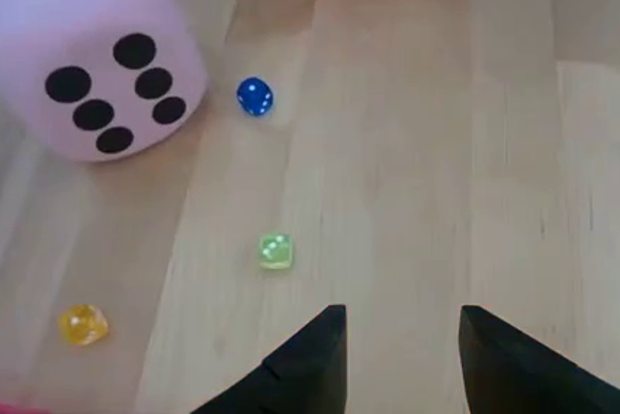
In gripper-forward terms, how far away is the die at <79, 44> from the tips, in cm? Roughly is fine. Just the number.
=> 9
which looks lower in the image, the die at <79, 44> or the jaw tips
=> The jaw tips
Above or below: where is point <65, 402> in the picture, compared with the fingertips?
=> Below
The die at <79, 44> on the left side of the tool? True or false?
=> True
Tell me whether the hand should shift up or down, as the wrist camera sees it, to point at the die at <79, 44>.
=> up
